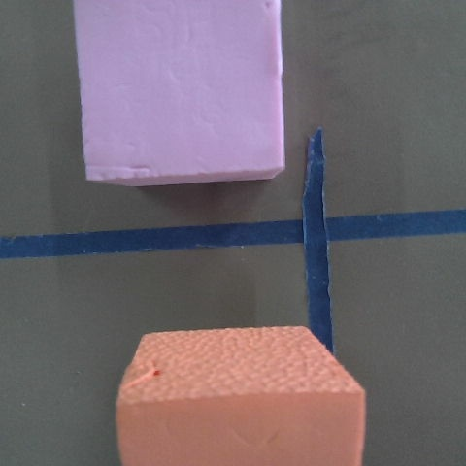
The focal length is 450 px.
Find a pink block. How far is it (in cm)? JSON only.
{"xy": [181, 77], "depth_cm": 13.1}
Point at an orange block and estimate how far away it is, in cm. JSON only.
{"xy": [231, 397], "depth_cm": 9.5}
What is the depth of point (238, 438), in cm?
9.5
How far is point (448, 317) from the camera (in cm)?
18.7
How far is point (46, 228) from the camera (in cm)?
19.9
